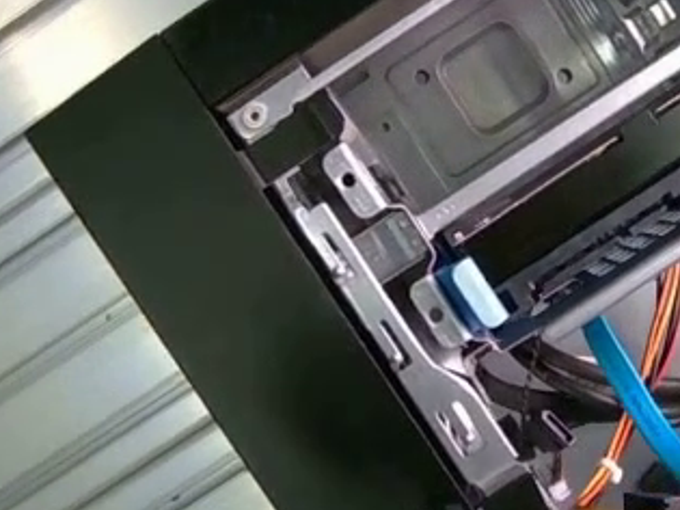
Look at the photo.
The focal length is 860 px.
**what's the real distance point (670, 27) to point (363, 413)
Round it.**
approximately 0.20 m

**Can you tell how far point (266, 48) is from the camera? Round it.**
approximately 0.18 m

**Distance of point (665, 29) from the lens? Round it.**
approximately 0.30 m

